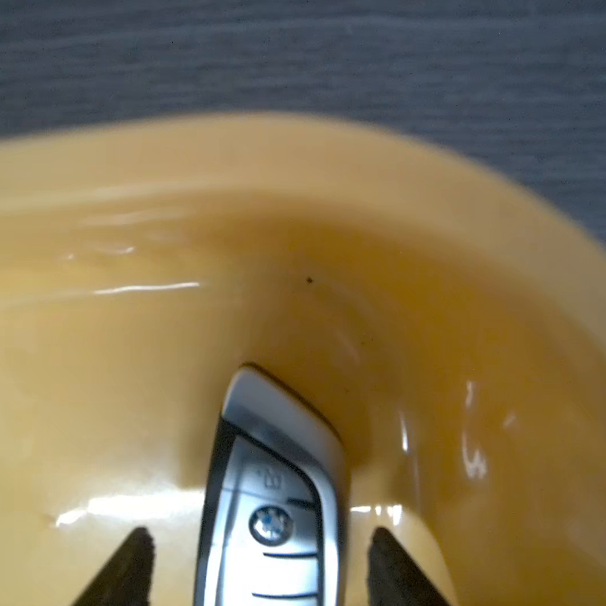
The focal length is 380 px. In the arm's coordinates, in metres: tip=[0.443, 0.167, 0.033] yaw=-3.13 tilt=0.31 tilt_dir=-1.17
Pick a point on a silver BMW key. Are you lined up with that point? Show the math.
Silver BMW key: at (271, 553)
Spot straight below the gripper: (274, 544)
Gap right in the image ≈ 0.000 m
Gap up in the image ≈ 0.000 m
Image right, in the arm's axes = (cos(yaw), sin(yaw)) = (cos(-3.13), sin(-3.13)) = (-1.000, -0.012)
Image up, in the arm's axes = (-sin(yaw), cos(yaw)) = (0.012, -1.000)
Move = gap right × image right + gap up × image up = 0.000 × (-1.000, -0.012) + 0.000 × (0.012, -1.000) = (0.000, 0.000) m
Goal = tip + move = (0.443, 0.167) + (0.000, 0.000) = (0.443, 0.167) m
Length of the move = √(0.000² + 0.000²) = 0.000 m
Lined up (within 0.02 m)? 0.000 < 0.02, so yes
